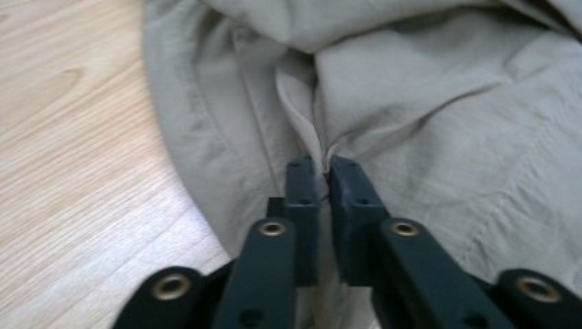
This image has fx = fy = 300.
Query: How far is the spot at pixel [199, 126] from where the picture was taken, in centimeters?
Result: 11.5 cm
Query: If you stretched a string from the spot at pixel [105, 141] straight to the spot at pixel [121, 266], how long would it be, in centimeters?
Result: 5.6 cm
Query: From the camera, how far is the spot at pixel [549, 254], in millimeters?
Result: 98 mm
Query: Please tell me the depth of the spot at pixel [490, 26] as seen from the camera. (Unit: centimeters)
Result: 16.3 cm
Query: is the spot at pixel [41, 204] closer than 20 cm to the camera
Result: yes
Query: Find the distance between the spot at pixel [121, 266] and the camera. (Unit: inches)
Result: 4.3 in
